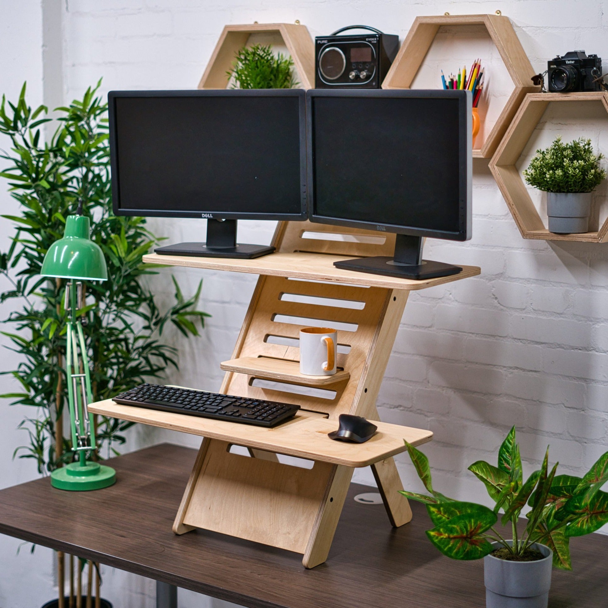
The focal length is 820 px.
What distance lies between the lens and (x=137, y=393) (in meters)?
2.05

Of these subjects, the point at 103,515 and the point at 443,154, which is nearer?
the point at 443,154

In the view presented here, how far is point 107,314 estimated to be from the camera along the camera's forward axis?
2.83 meters

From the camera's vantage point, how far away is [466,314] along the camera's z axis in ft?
7.45

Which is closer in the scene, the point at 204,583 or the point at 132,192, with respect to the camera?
the point at 204,583

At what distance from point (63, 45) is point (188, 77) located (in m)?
0.58

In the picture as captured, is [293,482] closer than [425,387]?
Yes

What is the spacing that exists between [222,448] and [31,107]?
1591 mm

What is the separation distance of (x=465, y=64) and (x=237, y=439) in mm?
1156

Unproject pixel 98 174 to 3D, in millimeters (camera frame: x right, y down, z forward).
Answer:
(-665, -420, 2670)

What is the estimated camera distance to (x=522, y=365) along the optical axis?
86.0 inches

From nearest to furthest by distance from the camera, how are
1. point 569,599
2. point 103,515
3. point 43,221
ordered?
point 569,599 → point 103,515 → point 43,221

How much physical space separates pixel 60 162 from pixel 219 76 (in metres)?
0.58

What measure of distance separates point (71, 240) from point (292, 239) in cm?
58

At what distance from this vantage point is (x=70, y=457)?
2.74 meters

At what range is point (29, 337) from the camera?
3.02 meters

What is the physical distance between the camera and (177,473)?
2.41m

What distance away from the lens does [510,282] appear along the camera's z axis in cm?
218

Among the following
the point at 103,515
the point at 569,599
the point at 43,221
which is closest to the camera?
the point at 569,599

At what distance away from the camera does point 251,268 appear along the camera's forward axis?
6.31 ft

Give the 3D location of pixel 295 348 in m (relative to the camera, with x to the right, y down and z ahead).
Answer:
(-0.02, 0.11, 2.06)

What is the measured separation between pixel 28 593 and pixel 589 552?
2126 millimetres

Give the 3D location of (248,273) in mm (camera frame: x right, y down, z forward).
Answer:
(-150, -83, 2223)
